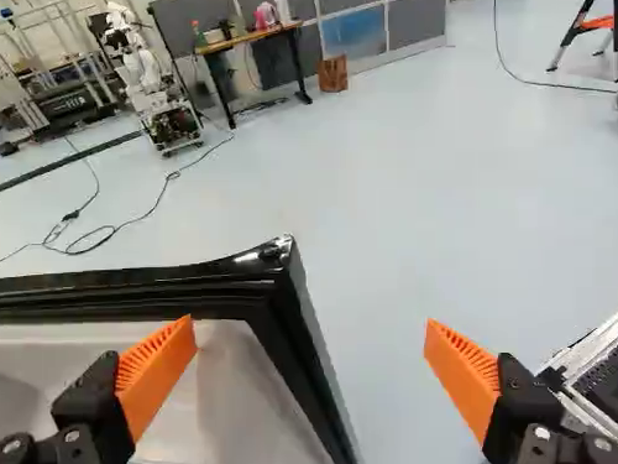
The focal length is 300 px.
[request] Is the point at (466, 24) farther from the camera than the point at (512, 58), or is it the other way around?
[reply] Out of the point at (466, 24) and the point at (512, 58), the one further from the camera is the point at (466, 24).
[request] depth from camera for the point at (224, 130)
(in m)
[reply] The z-distance from the camera to the point at (224, 130) is 3.23 m.
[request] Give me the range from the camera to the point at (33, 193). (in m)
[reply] The depth of the point at (33, 193) is 2.99 m.
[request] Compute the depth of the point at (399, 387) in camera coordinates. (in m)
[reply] From the viewpoint of this photo, the point at (399, 387) is 0.84 m away.
